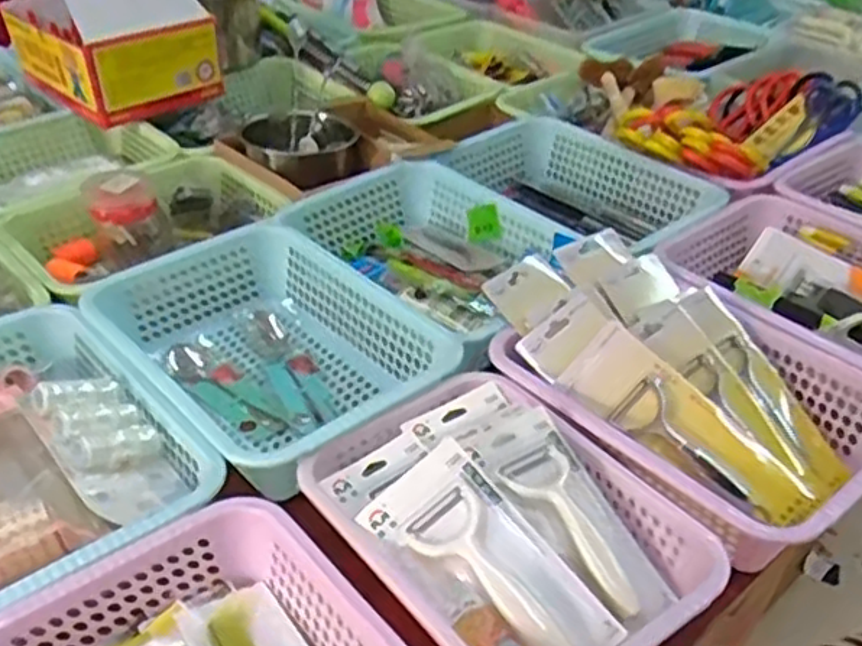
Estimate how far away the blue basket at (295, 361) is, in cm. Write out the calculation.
Opposite edges: (86, 289), (293, 497)
Real size ≈ 29.5 cm
Apparent size = √((293 - 86)² + (497 - 289)²) = 293 px
Focal length ≈ 830 px
Depth = focal length · real size / apparent size = 830 · 29.5 / 293 = 83.6 cm
